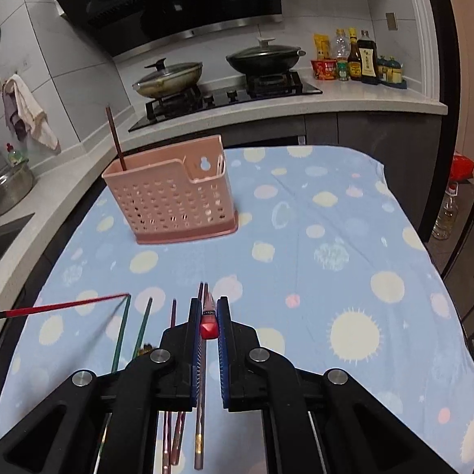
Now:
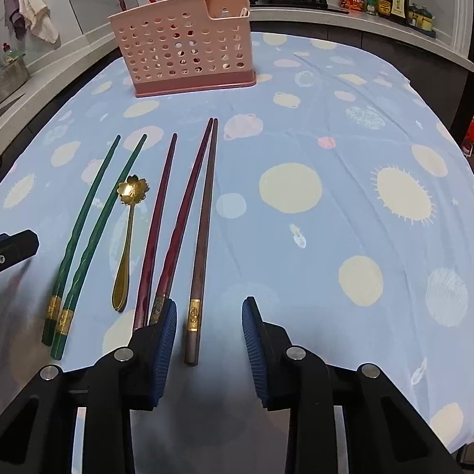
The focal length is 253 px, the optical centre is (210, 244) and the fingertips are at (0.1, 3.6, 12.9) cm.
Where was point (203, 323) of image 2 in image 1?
[204, 445]
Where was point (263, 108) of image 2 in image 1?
[243, 264]
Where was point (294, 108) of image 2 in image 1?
[269, 261]
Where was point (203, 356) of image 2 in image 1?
[207, 462]
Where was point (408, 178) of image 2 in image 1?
[362, 317]
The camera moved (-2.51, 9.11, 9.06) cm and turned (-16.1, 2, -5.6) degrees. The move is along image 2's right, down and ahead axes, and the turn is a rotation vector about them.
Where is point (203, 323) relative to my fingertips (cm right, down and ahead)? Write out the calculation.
In image 1: (204, 445)
Lens distortion: too large to triangulate
Depth ≈ 14.6 cm
Right of the camera = (x - centre x) × depth / focal length = (203 - 210) × 14.6 / 253 = -0.4 cm
Down from the camera = (y - centre y) × depth / focal length = (323 - 244) × 14.6 / 253 = 4.6 cm
Offset = (right, down, depth) - fingertips = (-0.4, 4.6, 14.6) - (0.1, 3.6, 12.9) = (-0.5, 1.0, 1.7) cm
Between the fingers? maybe
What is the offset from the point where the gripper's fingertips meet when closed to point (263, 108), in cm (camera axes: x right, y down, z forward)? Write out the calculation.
In image 1: (243, 264)
Lens distortion: too large to triangulate
Depth ≈ 25.4 cm
Right of the camera ≈ 6.1 cm
Down from the camera ≈ -15.6 cm
Offset = (right, down, depth) - fingertips = (6.1, -15.6, 25.4) - (0.1, 3.6, 12.9) = (6.0, -19.2, 12.5) cm
Between the fingers? no
